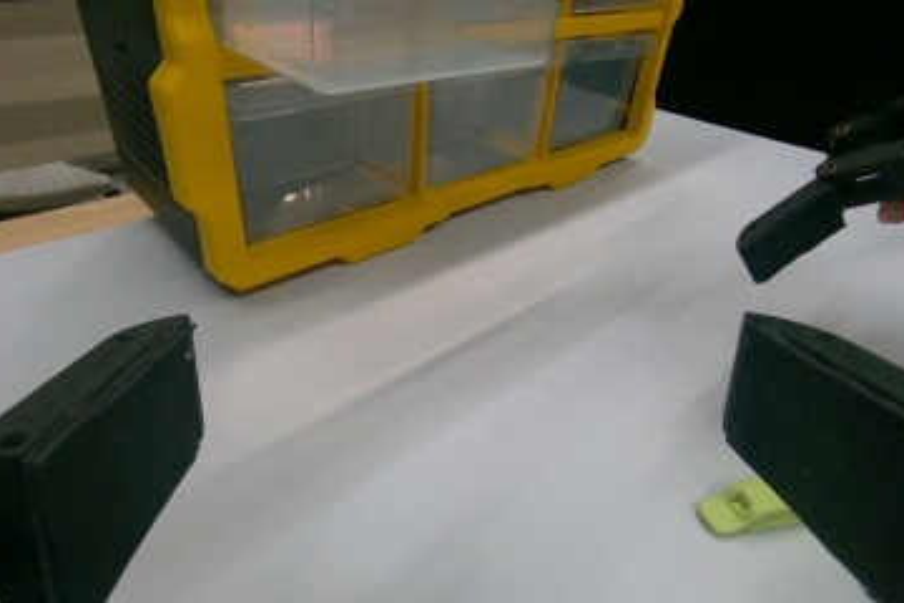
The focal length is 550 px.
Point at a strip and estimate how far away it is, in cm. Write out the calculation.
Position in the image: (747, 506)
Edge pixels: (742, 480), (750, 532)
Size in pixels = √((750 - 742)² + (532 - 480)²) = 53 px
True size ≈ 1.7 cm
Distance = focal length · true size / size in pixels = 550 · 1.7 / 53 = 17.6 cm
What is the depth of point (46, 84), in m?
1.105
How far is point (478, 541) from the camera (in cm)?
17.8
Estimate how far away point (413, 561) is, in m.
0.171
